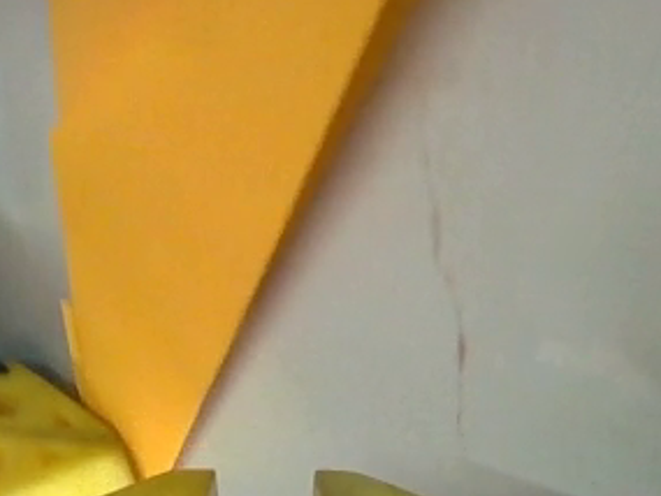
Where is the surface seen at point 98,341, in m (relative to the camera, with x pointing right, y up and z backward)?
(-0.047, -0.019, -0.184)

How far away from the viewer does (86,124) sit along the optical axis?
6.46 inches

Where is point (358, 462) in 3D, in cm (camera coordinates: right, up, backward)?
(0.4, -3.2, -14.0)

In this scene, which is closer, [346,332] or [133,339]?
[346,332]

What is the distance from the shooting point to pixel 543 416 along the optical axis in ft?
0.371

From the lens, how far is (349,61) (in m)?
0.114

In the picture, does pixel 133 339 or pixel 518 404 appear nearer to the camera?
pixel 518 404

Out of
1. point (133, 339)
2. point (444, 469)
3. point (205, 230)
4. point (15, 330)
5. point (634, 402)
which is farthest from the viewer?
point (15, 330)

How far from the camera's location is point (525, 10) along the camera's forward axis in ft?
0.319

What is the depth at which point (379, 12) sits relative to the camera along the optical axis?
106mm

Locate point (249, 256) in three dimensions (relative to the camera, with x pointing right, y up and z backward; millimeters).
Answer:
(-13, -1, -141)

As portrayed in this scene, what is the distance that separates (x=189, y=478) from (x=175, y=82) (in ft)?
0.240

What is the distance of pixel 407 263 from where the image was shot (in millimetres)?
121

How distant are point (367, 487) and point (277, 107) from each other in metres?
0.058

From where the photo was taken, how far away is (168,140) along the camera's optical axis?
0.148 metres

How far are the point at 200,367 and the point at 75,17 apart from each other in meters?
0.066

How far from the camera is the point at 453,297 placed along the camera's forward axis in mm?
117

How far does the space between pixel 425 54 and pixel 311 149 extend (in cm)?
2.3

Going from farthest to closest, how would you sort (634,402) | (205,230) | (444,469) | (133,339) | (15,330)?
(15,330), (133,339), (205,230), (444,469), (634,402)

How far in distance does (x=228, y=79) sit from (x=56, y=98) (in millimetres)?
53

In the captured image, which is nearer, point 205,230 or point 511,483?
point 511,483

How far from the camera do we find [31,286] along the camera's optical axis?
0.205 meters
